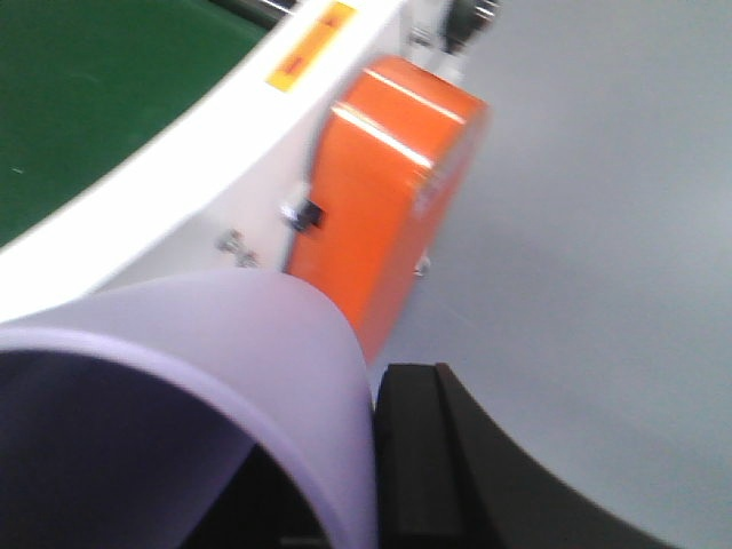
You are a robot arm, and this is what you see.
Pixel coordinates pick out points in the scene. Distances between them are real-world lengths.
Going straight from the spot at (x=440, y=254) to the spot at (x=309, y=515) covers 1.13m.
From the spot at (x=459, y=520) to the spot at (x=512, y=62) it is 1.43m.
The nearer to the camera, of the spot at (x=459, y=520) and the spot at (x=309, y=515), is the spot at (x=459, y=520).
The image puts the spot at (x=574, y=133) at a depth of 1.29m.
